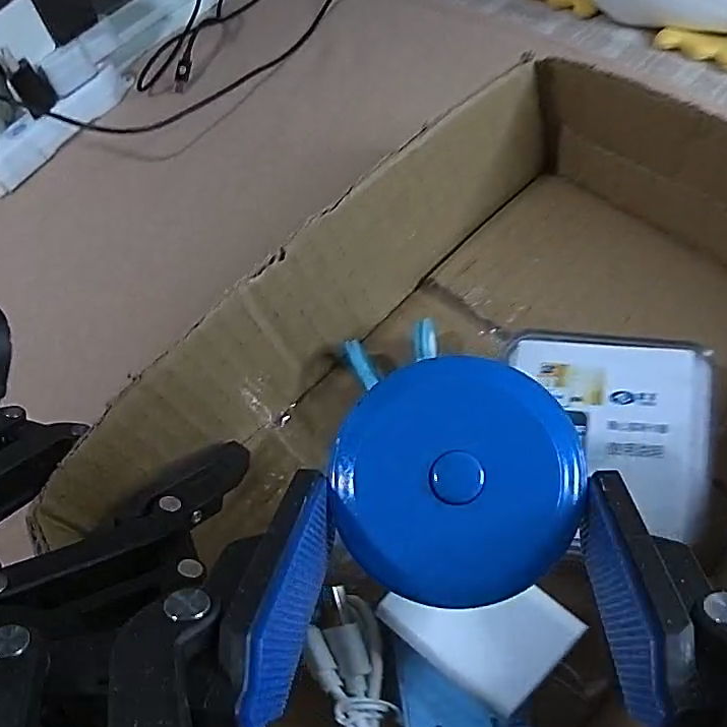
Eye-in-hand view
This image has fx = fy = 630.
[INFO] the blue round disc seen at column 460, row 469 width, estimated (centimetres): 4.8
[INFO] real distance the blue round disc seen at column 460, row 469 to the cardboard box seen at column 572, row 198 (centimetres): 18.1
